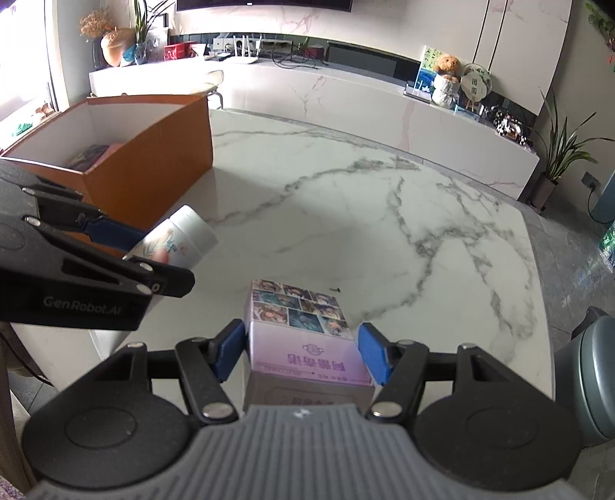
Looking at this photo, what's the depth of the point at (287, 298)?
15.6 cm

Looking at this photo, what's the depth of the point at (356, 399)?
11.0 cm

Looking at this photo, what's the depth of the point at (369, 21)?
113.8 cm

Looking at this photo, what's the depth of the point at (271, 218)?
34.0 cm

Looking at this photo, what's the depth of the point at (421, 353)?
8.6 cm

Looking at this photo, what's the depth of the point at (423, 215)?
38.0 cm

